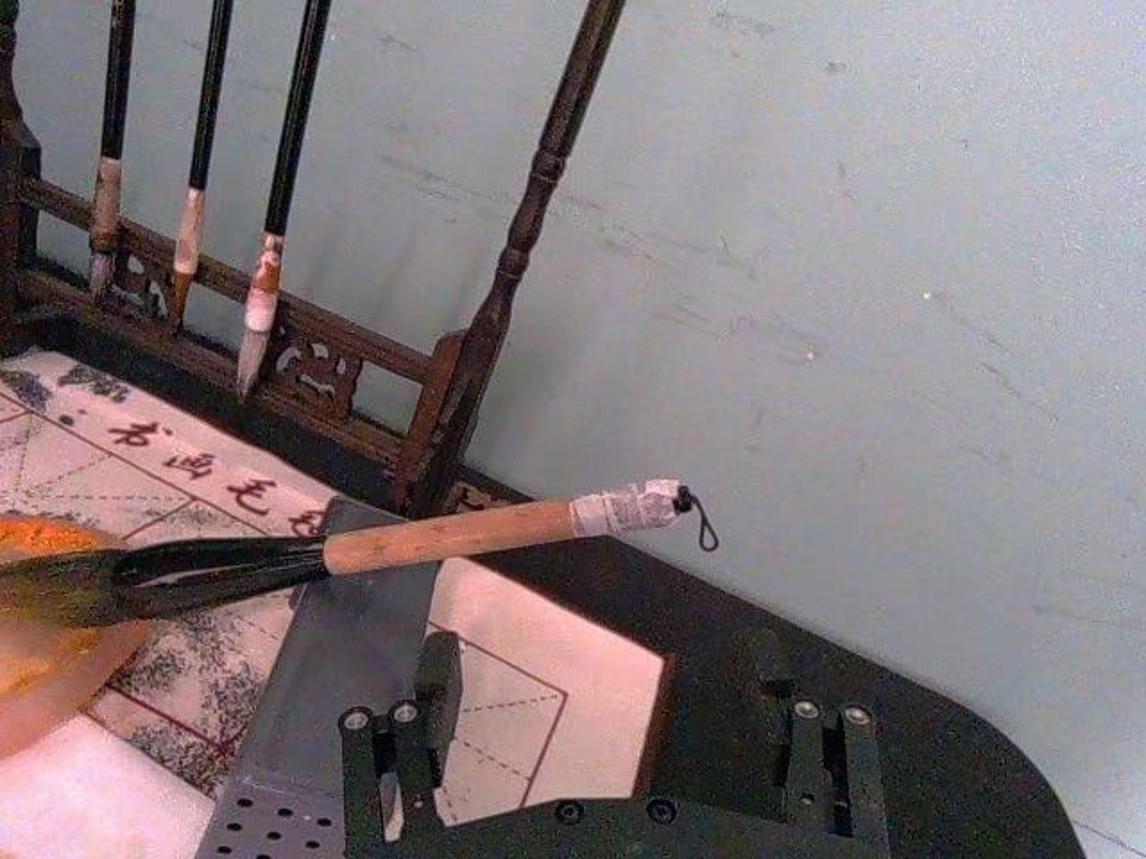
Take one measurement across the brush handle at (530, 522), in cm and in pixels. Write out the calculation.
Physical size ≈ 11.3 cm
Endpoints: (325, 554), (677, 500)
Size in the image = √((677 - 325)² + (554 - 500)²) = 356 px
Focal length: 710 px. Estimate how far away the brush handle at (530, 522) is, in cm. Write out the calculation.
Depth = focal length × physical size / size in the image = 710 × 11.3 / 356 = 22.5 cm
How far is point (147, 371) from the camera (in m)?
0.419
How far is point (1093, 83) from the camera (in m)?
0.310
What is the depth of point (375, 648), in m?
0.226
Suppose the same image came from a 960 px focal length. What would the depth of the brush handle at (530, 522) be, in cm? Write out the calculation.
Depth = focal length × physical size / size in the image = 960 × 11.3 / 356 = 30.5 cm
